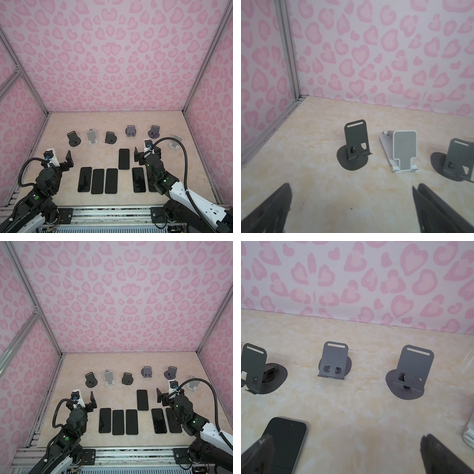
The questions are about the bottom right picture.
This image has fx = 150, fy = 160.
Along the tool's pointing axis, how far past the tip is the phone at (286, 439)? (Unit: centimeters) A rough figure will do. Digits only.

11

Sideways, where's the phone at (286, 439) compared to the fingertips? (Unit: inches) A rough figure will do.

left 4

